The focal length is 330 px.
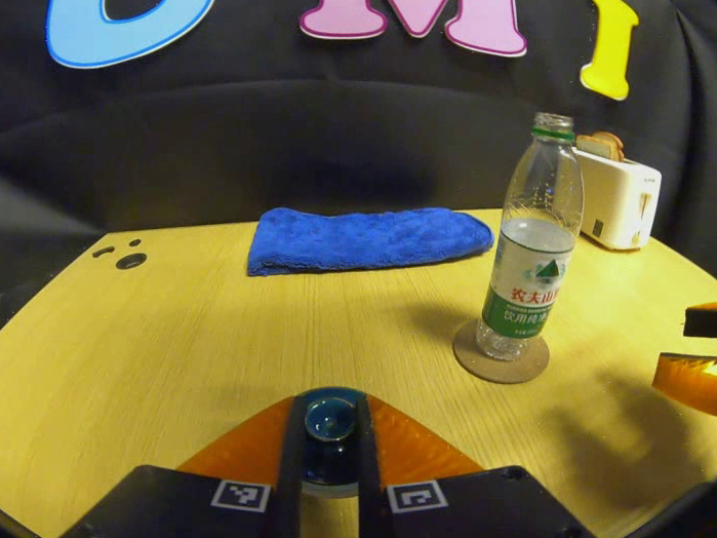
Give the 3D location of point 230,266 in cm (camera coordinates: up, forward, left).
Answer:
(0.3, 42.5, 17.5)

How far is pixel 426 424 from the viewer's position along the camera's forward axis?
20.9 centimetres

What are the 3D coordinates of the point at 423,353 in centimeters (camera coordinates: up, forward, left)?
(-8.5, 27.8, -5.8)

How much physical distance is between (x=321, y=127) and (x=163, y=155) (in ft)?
0.808

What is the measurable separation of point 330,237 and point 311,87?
24.5 cm

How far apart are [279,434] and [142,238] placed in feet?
1.817

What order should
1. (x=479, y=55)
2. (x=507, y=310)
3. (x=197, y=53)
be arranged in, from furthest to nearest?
(x=479, y=55)
(x=197, y=53)
(x=507, y=310)

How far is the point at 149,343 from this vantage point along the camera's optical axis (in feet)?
0.908

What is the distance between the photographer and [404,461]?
9.1 centimetres

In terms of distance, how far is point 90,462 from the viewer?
141mm

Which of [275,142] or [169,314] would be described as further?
[275,142]

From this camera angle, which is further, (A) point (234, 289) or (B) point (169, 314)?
(A) point (234, 289)

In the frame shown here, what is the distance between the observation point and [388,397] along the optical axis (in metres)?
0.234

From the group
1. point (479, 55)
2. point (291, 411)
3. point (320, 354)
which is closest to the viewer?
point (291, 411)

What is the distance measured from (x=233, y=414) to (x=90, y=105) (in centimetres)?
51.4

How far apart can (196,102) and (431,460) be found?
1.634 ft

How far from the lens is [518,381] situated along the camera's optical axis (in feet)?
0.769

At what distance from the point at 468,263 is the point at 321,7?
1.440 feet

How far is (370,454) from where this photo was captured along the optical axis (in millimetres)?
95

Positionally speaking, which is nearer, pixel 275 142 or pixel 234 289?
pixel 234 289

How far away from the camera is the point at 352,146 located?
45.5cm

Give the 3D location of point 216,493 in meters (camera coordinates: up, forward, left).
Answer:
(-0.069, 0.062, 0.035)

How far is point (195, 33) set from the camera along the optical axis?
0.943 feet
